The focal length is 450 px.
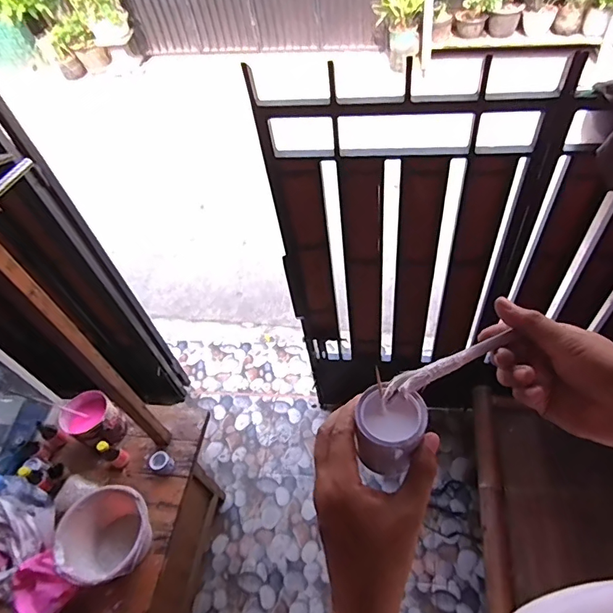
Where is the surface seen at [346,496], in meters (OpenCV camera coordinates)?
(0.029, 0.136, 0.320)

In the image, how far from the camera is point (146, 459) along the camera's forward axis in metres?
1.56

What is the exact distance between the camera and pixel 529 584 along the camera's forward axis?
62.31 inches

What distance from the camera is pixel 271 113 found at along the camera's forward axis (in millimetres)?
1094

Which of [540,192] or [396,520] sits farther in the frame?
[540,192]

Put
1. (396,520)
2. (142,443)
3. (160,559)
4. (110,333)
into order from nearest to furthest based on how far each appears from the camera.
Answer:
(396,520) < (160,559) < (142,443) < (110,333)

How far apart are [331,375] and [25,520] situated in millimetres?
1218

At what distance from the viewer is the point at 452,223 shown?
1.34 m

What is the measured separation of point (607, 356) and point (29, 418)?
1.76 metres

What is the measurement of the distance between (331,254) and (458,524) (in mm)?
1364

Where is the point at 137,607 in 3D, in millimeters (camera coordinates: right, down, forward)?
(-472, 851, 1300)

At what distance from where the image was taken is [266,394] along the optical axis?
248.3cm

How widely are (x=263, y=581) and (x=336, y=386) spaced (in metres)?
0.89

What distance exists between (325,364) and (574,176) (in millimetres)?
1231

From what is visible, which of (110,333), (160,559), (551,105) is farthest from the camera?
(110,333)

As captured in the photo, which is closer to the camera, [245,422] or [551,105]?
[551,105]

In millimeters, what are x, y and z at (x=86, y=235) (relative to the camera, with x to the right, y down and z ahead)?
(-746, -241, 1605)

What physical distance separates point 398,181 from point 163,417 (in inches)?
43.42

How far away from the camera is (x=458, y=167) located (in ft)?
3.80

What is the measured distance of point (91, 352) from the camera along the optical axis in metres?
1.15

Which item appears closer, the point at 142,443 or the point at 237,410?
the point at 142,443

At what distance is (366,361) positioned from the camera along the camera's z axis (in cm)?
196.7

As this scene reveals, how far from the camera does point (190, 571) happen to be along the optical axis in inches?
75.51
